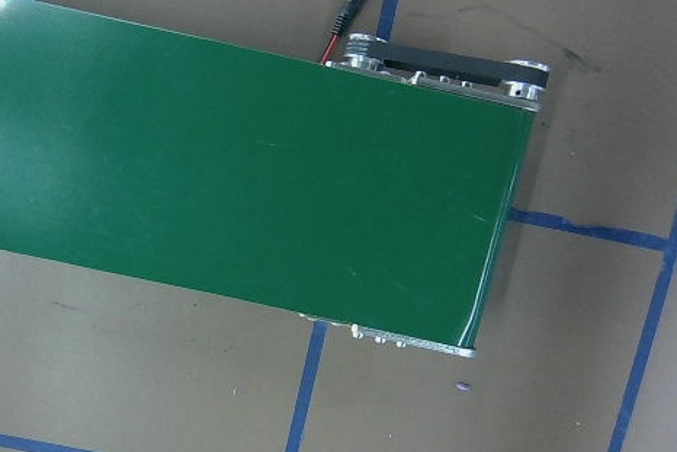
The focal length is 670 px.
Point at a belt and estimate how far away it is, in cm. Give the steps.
Pixel: (151, 153)
Edge pixels: (125, 274), (164, 30)
Size in pixels = √((164 − 125)² + (274 − 30)²) = 247 px
Actual size ≈ 14.6 cm
Depth = focal length × actual size / size in pixels = 670 × 14.6 / 247 = 39.6 cm
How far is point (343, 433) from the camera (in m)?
0.50
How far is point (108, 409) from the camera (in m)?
0.50
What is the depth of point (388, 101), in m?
0.40
